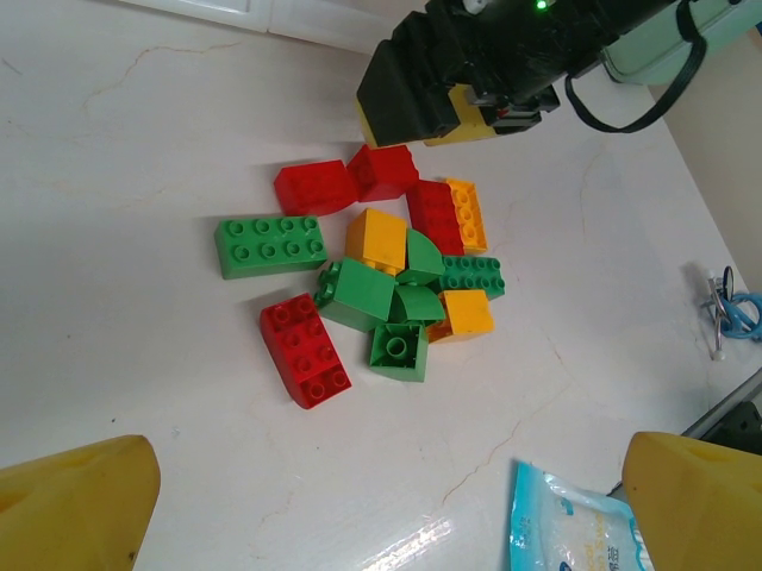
**If a vertical line is drawn on the image halfway between the yellow brick at (376, 237) and the green brick at (260, 246), is the green brick at (260, 246) to its right or left?**
left

**Reading this photo right to left, which comes first, the green brick at (260, 246) or the yellow brick at (376, 237)?**
the yellow brick

